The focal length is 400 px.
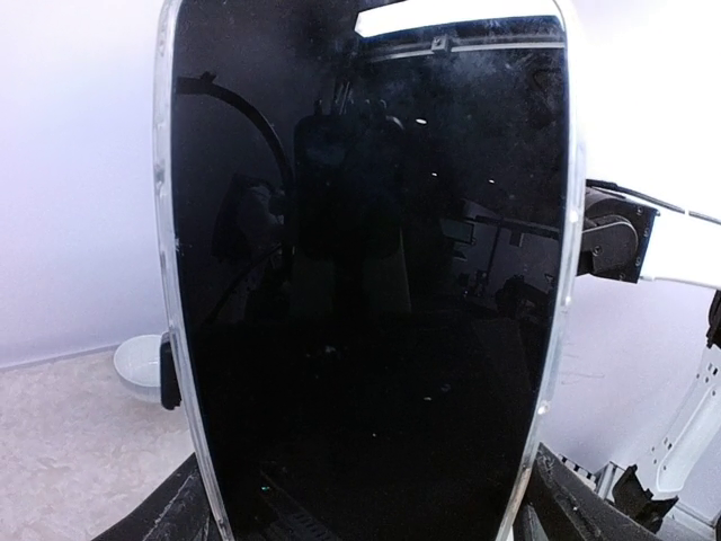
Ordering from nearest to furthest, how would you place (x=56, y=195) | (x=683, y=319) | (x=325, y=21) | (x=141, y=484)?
(x=325, y=21) < (x=141, y=484) < (x=56, y=195) < (x=683, y=319)

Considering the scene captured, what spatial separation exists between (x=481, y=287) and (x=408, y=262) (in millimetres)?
13

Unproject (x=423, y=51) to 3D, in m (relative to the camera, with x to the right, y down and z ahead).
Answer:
(0.010, -0.035, 0.056)

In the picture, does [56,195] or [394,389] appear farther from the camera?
[56,195]

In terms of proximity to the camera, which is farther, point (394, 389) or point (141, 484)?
point (141, 484)

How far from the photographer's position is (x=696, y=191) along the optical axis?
0.432 meters

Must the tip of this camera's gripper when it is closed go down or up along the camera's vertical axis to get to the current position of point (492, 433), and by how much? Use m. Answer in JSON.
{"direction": "up", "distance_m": 0.019}

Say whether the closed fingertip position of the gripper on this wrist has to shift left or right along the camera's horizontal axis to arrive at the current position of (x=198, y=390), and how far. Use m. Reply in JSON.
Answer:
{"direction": "left", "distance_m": 0.031}

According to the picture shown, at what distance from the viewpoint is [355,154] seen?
60 mm

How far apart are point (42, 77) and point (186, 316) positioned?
56.2 cm

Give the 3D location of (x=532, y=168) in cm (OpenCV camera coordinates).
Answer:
(2.8, -1.7, 6.0)

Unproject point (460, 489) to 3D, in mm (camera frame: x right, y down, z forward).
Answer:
(21, 46, 74)

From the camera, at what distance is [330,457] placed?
2.86 inches

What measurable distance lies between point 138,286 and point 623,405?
87.9 cm

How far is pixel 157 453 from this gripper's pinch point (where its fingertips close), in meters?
0.466

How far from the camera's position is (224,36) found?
2.16 inches

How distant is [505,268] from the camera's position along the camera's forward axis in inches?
2.51

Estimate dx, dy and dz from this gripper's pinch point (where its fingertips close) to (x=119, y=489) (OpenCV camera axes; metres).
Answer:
(-0.286, 0.207, 0.265)

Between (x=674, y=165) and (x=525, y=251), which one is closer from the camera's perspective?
(x=525, y=251)

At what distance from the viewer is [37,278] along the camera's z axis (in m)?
0.465

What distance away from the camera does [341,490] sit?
7.5 cm

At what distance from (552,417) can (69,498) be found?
2.597ft

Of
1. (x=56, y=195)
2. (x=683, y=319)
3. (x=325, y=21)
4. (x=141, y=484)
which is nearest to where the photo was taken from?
(x=325, y=21)

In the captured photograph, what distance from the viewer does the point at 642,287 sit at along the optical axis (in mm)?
545

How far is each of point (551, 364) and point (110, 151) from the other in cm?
61.2

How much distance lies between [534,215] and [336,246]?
3.3 centimetres

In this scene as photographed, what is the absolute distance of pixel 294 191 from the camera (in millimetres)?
60
